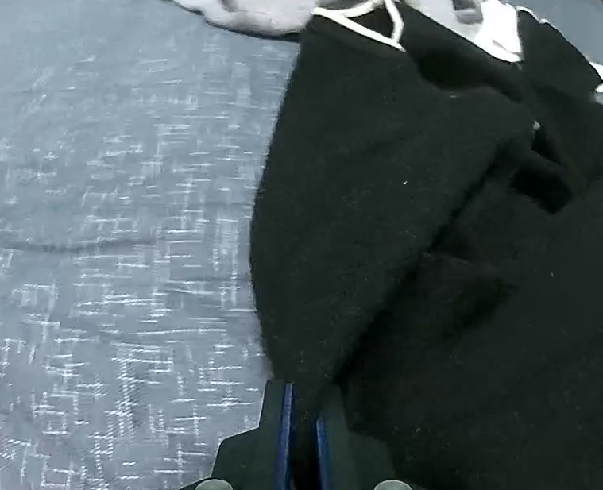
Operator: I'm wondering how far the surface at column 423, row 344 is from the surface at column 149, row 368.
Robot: Approx. 12.3 centimetres
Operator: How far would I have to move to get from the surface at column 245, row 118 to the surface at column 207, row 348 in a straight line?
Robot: Approx. 16.4 centimetres
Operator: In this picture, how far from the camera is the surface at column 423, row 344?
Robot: Approx. 14.7 centimetres
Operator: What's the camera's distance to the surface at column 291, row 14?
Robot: Approx. 36.9 centimetres
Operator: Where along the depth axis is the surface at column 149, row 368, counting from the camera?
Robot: Approx. 20.4 centimetres
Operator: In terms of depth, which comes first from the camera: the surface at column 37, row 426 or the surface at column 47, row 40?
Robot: The surface at column 37, row 426
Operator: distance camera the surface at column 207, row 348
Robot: Approx. 21.5 centimetres
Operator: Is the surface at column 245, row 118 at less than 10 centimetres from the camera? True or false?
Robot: False
